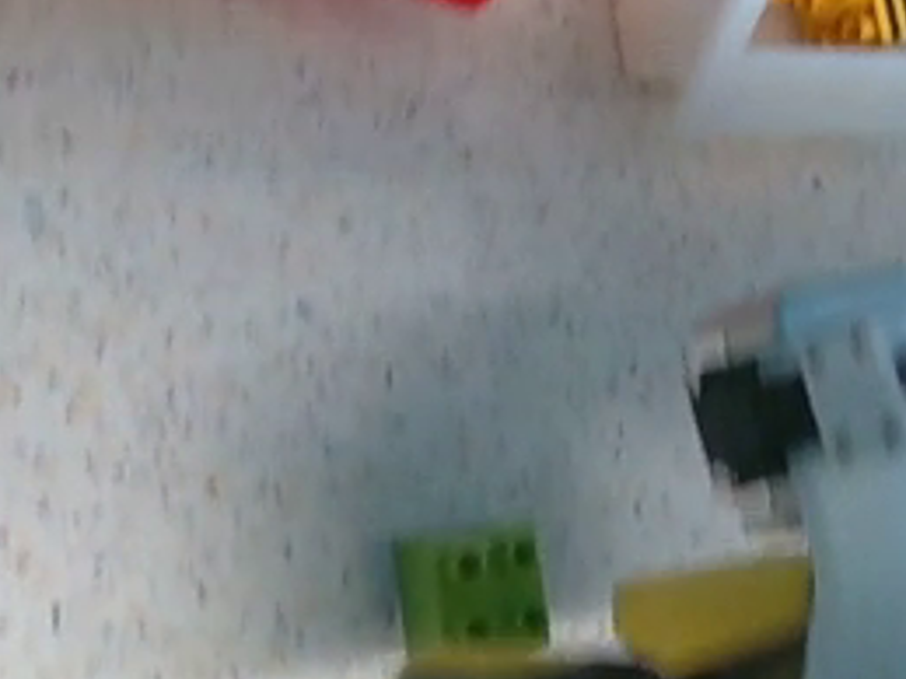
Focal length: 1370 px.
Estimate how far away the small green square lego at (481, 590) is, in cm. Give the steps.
Real size ≈ 3.6 cm
Endpoints: (401, 598), (544, 584)
Size in pixels = √((544 − 401)² + (598 − 584)²) = 144 px
Distance from the camera = focal length × real size / size in pixels = 1370 × 3.6 / 144 = 34.2 cm
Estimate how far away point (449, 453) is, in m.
0.363
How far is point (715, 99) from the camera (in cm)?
37.6
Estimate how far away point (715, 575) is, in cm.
31.2
